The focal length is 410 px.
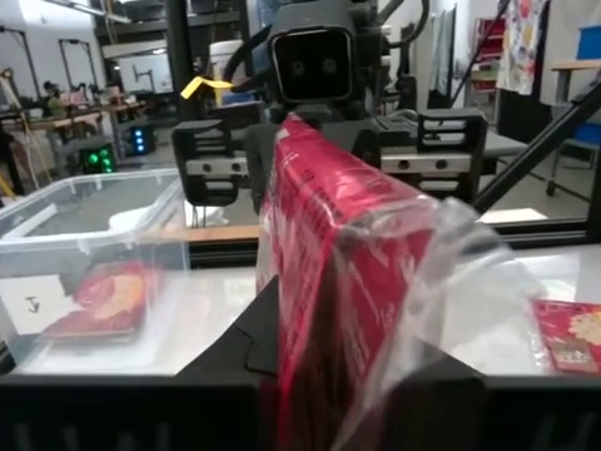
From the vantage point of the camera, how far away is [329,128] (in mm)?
219

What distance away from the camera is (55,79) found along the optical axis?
4.330 meters

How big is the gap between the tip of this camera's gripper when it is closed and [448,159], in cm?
15.1

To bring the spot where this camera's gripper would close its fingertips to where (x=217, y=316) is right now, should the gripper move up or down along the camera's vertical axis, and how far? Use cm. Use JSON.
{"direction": "down", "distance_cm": 8.5}

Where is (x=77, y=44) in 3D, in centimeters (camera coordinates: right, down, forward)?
(-253.8, -205.4, 438.5)

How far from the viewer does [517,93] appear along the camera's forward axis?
14.162 feet

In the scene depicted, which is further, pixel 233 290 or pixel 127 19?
pixel 127 19

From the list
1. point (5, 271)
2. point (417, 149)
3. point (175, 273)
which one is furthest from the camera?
point (175, 273)

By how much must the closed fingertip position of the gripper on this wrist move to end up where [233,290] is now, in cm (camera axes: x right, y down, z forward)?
(-8.8, 6.3, 40.6)

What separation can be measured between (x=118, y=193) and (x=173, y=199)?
5.55 inches

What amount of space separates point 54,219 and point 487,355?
1.640 feet

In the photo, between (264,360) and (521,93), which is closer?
(264,360)

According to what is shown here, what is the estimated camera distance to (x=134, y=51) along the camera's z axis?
433.7 cm

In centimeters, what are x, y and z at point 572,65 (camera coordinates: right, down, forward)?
(173.0, -101.9, 273.5)

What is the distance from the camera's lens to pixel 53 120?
3735 mm

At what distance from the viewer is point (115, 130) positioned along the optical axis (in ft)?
14.017

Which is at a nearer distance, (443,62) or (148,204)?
(148,204)

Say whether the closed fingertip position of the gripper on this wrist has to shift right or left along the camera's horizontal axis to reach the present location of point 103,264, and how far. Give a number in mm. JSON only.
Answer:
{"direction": "left", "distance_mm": 172}

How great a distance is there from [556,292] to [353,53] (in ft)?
1.294

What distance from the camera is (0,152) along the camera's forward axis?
3444mm

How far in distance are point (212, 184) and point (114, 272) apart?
0.486 ft

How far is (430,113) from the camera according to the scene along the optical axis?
225 mm

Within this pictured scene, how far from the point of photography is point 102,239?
1.041ft

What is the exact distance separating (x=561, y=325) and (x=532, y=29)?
4648 mm

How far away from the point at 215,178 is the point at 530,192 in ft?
11.260

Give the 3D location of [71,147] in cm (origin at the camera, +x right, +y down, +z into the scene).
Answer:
(-232.2, -79.5, 392.2)

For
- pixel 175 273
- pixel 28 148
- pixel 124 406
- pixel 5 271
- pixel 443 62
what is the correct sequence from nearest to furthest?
pixel 124 406 < pixel 5 271 < pixel 175 273 < pixel 28 148 < pixel 443 62
